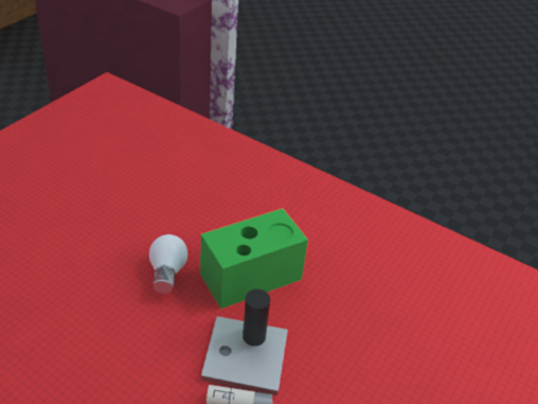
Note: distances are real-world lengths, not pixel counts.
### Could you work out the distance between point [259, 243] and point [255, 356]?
136 mm

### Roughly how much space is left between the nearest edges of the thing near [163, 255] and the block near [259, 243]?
19 mm

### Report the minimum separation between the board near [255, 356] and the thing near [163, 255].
65 mm

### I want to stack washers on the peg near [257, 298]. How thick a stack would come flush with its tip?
69 mm

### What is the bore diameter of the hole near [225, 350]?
15 mm

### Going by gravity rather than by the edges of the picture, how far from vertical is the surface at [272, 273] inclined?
0°

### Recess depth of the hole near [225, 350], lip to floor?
8 mm

